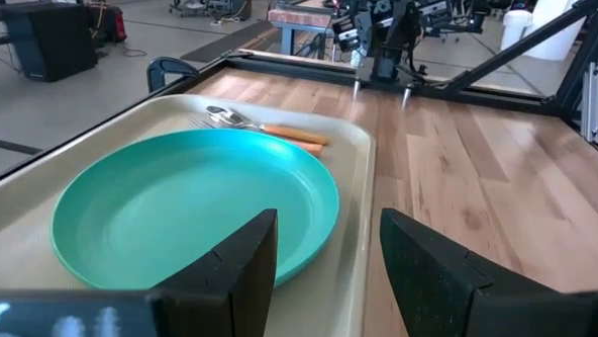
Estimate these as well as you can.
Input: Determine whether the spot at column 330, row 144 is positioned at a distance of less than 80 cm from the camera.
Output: Yep
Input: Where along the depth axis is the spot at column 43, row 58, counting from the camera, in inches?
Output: It's about 111 in away.
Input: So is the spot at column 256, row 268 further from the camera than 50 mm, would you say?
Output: Yep
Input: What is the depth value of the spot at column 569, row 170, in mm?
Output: I'd estimate 473 mm.
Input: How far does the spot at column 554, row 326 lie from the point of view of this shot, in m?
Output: About 0.04 m.
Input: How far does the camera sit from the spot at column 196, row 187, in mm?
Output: Looks like 361 mm.
